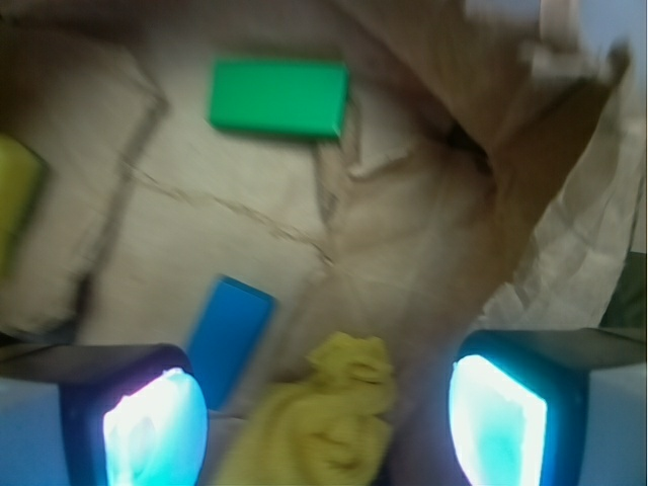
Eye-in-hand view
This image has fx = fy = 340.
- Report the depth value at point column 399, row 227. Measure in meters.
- Approx. 0.170 m
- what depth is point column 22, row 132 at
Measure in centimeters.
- Approx. 15.3 cm
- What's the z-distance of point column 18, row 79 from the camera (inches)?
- Approx. 5.9 in
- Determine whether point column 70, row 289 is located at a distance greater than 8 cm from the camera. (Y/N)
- Y
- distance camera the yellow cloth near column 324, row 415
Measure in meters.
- Approx. 0.133 m
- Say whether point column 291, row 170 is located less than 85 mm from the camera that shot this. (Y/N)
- N
